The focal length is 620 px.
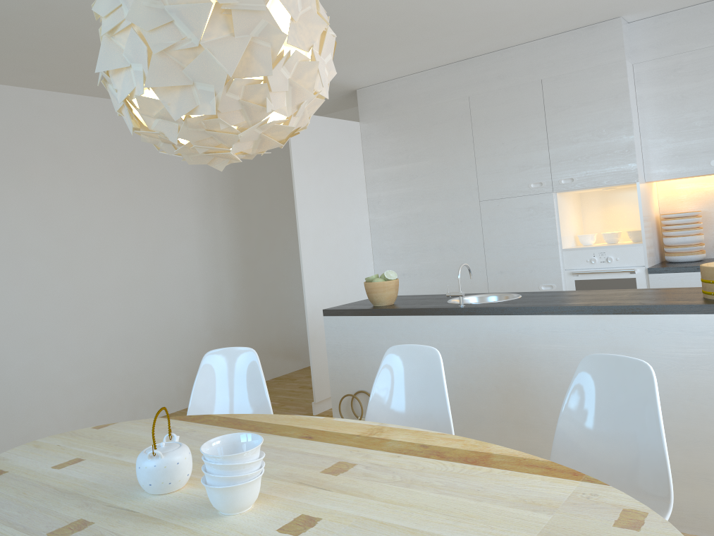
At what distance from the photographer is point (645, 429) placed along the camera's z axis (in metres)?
1.89

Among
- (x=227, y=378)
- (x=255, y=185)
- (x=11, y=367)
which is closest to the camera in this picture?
(x=227, y=378)

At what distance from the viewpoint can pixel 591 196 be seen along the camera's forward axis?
16.5 feet

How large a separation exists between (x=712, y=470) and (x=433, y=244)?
3.01 metres

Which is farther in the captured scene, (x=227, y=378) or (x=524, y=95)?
(x=524, y=95)

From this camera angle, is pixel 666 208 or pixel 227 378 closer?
pixel 227 378

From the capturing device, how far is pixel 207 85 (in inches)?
55.9

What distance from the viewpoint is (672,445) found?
2652 millimetres

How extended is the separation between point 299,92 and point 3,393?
3893 mm

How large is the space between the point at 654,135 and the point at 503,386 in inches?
95.6

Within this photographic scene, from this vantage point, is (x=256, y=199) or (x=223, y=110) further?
(x=256, y=199)

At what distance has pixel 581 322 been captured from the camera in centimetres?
282

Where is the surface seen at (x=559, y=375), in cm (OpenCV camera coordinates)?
(93, 49, 291)

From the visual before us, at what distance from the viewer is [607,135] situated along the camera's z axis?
14.3 feet

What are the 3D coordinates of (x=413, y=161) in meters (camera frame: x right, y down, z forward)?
(0.49, -0.92, 5.33)

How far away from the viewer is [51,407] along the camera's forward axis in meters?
4.66

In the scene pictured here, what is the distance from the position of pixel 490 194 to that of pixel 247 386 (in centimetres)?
280

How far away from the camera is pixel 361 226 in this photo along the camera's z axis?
5562mm

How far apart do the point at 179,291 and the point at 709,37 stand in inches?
180

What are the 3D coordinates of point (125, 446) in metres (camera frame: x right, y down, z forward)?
(-0.78, 0.60, 2.15)

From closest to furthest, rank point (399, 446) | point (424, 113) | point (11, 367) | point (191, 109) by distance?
point (191, 109) → point (399, 446) → point (11, 367) → point (424, 113)

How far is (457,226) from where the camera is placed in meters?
5.14

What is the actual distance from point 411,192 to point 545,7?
1.93m
